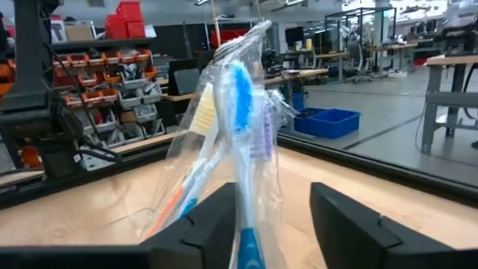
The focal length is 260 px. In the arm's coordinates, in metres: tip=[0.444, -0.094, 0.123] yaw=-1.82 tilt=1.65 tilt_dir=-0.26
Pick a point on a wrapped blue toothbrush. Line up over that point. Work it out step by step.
Wrapped blue toothbrush: pixel (245, 162)
Where the gripper would land: (272, 191)
Error right in the image ~ -0.009 m
Error up in the image ~ 0.001 m
Image right, in the arm's axes = (cos(yaw), sin(yaw)) = (cos(-1.82), sin(-1.82)) = (-0.247, -0.969)
Image up, in the arm's axes = (-sin(yaw), cos(yaw)) = (0.969, -0.247)
Move = error right * image right + error up * image up = -0.009 * (-0.247, -0.969) + 0.001 * (0.969, -0.247) = (0.003, 0.008) m
Target = tip + move = (0.444, -0.094) + (0.003, 0.008) = (0.447, -0.086) m
Distance to move = sqrt(0.003**2 + 0.008**2) = 0.009 m
Lined up to begin with (within 0.02 m)? 0.009 < 0.02, so yes
